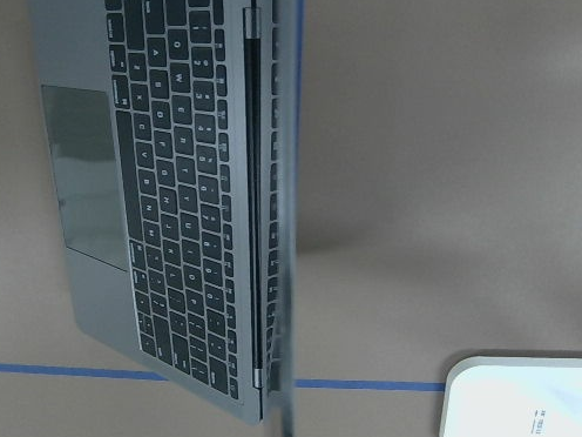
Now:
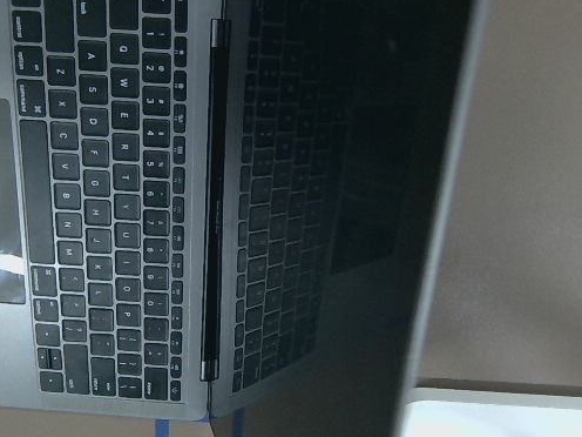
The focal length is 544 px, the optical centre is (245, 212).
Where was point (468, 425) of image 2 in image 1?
[514, 382]
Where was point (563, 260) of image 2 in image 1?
[581, 266]
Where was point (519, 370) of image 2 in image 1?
[550, 342]
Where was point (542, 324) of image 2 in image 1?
[567, 310]
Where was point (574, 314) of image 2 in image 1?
out of view
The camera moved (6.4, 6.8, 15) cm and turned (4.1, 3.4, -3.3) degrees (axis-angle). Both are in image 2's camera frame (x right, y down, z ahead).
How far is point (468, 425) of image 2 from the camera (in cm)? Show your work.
Match in image 1: (514, 382)
Lens distortion: small
Corrected for the turn = (514, 382) rotated by (-4.1, -3.4, 3.3) degrees = (470, 435)
Parallax in y = 435 - 425 = 10 px
Pixels from centre = 435 - 212 = 223 px
Depth = (focal length · move down - pixels from centre · move ahead) / parallax = (544 · 6.8 - 223 · 15) / 10 = (3699.2 - 3345) / 10 = 354.2 / 10 = 35.4 cm
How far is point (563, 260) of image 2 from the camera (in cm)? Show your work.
Match in image 1: (581, 266)
Lens distortion: small
Corrected for the turn = (581, 266) rotated by (-4.1, -3.4, 3.3) degrees = (537, 321)
Parallax in y = 321 - 260 = 61 px
Pixels from centre = 321 - 212 = 109 px
Depth = (focal length · move down - pixels from centre · move ahead) / parallax = (544 · 6.8 - 109 · 15) / 61 = (3699.2 - 1635) / 61 = 2064.2 / 61 = 33.8 cm
